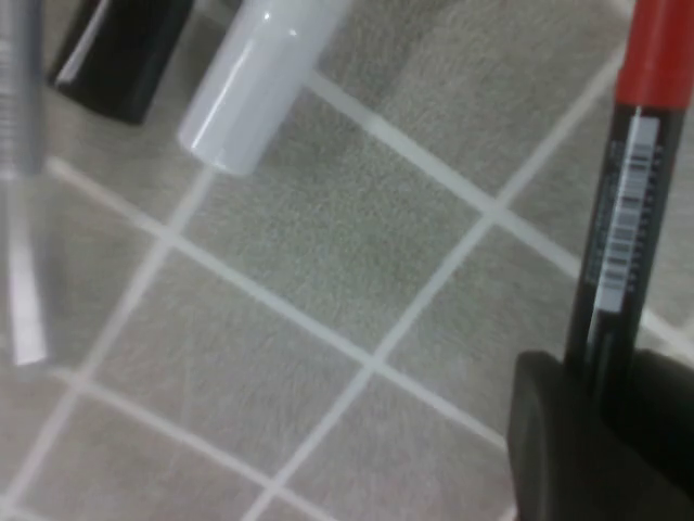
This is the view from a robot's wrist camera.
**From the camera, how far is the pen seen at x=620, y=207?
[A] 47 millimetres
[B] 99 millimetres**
B

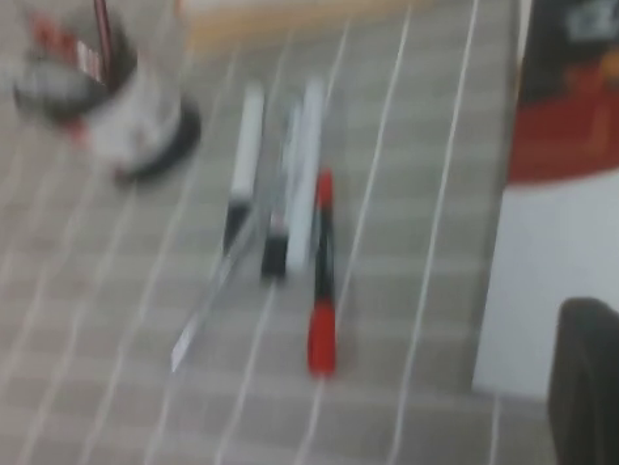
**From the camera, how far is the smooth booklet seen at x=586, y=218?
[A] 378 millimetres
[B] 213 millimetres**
A

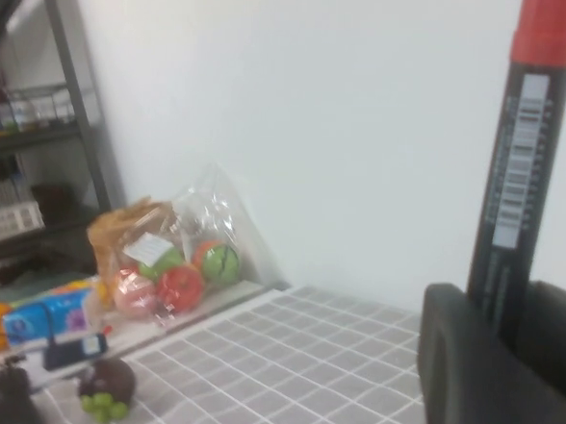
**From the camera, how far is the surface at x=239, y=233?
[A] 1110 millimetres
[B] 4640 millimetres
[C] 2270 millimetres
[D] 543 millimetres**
A

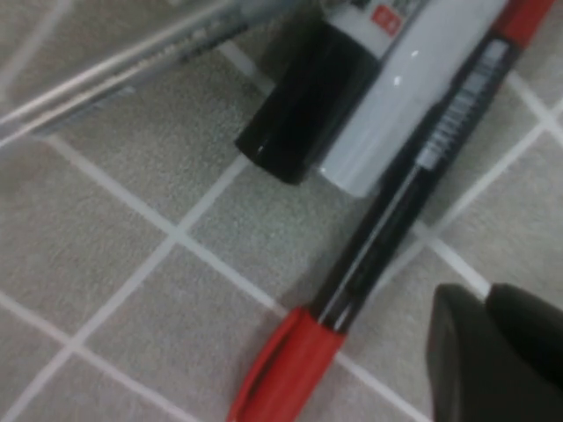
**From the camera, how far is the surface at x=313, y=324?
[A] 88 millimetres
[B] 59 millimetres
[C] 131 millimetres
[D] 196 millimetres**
C

